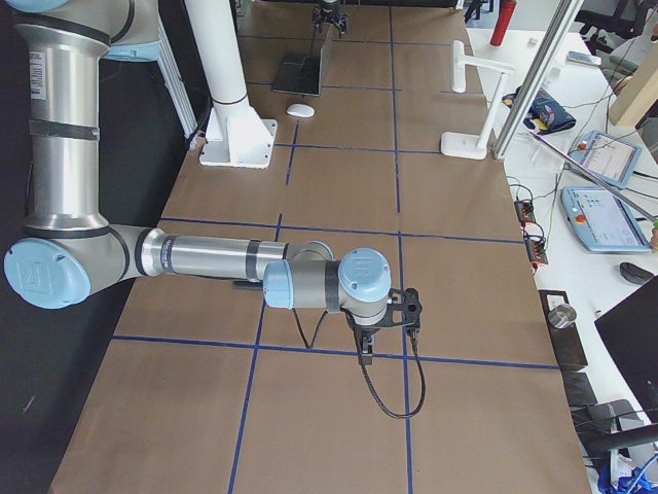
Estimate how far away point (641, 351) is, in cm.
86.6
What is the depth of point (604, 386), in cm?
106.4
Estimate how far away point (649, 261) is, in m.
1.303
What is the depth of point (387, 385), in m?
0.967
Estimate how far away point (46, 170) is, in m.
0.560
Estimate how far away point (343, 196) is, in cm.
134.0
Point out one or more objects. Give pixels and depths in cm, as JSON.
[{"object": "white computer mouse", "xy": [299, 110], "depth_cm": 157.7}, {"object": "grey laptop", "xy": [300, 75], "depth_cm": 174.7}, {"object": "black desk mouse", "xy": [636, 275], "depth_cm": 124.6}, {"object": "aluminium frame post", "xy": [562, 18], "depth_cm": 102.2}, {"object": "red bottle", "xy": [504, 15], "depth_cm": 200.5}, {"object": "white desk lamp", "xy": [455, 144], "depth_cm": 145.6}]
